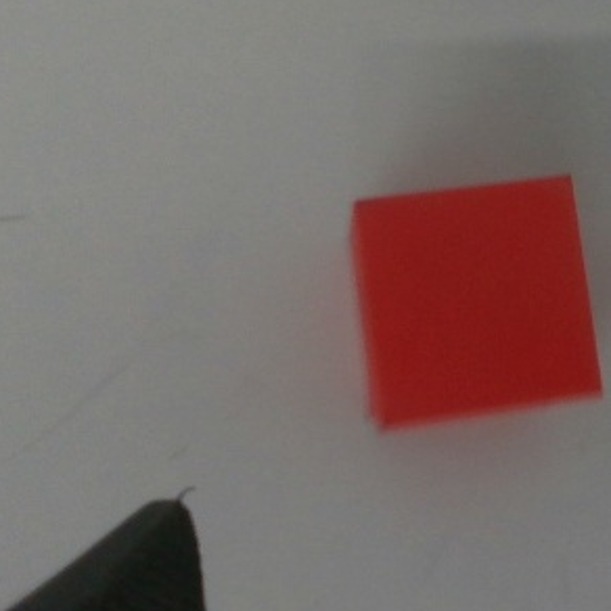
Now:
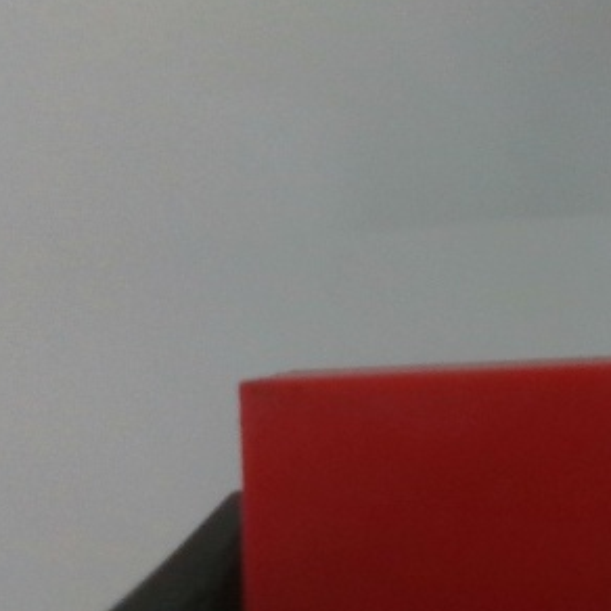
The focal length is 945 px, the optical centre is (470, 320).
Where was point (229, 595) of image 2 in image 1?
on the gripper
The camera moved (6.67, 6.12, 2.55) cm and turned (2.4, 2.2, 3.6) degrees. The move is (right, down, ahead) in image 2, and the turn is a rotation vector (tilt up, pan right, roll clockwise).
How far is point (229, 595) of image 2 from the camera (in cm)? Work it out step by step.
Match in image 1: it moves with the camera, so can't triangulate
Depth ≈ 9.4 cm
